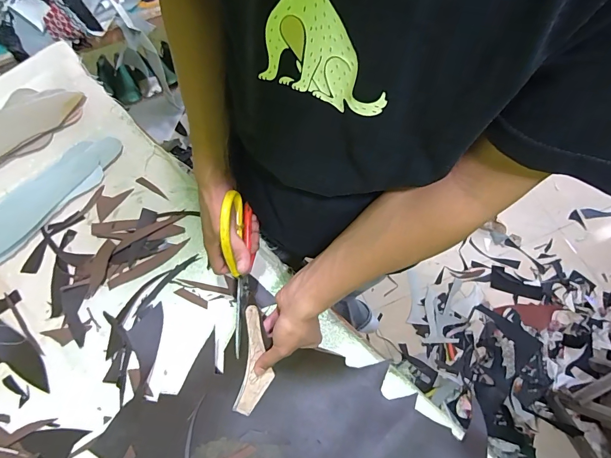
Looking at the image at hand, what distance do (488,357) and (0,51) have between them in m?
1.613

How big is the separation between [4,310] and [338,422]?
0.534 m

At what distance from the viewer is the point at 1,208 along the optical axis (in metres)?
0.622

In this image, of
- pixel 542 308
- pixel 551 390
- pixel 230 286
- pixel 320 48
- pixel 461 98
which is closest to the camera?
pixel 461 98

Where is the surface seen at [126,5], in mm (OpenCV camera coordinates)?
(-467, -583, 945)

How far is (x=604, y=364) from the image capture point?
1.106 m

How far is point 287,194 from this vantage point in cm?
44.2

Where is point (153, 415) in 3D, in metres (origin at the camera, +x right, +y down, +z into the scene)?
(-0.207, 0.255, 0.495)

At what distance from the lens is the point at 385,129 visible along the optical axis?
276 mm

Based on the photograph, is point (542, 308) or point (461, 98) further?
point (542, 308)

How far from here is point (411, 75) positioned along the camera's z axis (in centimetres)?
22.6

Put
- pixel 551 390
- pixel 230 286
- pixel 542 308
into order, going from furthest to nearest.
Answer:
pixel 542 308
pixel 551 390
pixel 230 286

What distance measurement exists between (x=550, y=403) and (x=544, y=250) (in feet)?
1.680

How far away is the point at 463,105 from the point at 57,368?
0.617 m

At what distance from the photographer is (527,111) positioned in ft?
0.748

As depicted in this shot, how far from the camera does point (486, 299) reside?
1241mm

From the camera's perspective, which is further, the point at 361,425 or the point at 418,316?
the point at 418,316

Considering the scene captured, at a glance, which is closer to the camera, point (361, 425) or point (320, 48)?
point (320, 48)

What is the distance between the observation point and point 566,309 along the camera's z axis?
3.961 ft

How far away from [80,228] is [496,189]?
62.4 centimetres

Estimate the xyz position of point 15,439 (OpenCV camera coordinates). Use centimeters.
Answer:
(-39.2, 28.5, 49.0)

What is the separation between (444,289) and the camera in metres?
1.260
